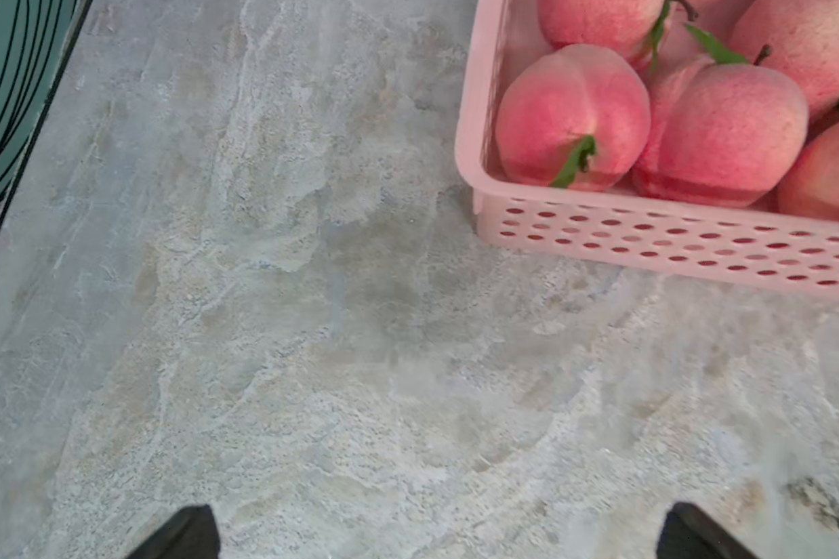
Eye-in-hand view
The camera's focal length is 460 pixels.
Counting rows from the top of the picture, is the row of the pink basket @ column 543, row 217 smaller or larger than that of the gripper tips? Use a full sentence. The row number is smaller for the pink basket @ column 543, row 217.
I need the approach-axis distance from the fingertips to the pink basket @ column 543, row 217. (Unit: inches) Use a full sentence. Moving straight along its axis, the tool tip reaches the level of the pink basket after 5.6 in.
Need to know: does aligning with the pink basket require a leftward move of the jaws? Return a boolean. false
